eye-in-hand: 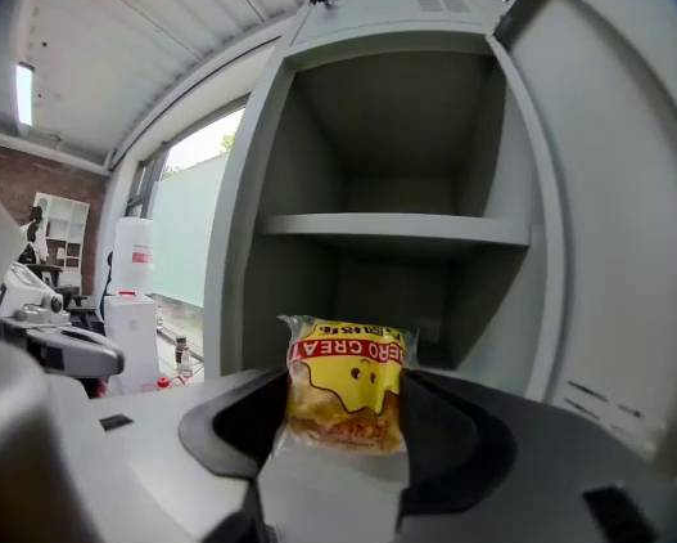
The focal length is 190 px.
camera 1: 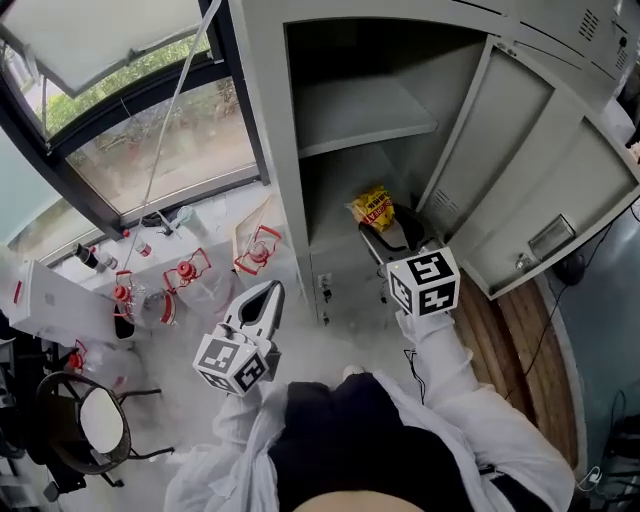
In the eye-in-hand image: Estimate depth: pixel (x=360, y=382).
8.4 cm.

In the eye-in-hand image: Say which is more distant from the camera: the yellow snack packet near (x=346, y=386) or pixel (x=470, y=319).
Pixel (x=470, y=319) is the more distant one.

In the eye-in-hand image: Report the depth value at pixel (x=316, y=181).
I'd estimate 32.7 cm.

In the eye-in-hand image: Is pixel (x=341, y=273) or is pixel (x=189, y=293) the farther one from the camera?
Pixel (x=189, y=293) is the more distant one.

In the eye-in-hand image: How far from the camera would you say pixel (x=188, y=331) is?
That's 141.0 cm.

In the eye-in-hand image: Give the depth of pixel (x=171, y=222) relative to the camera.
Depth: 153.4 cm.

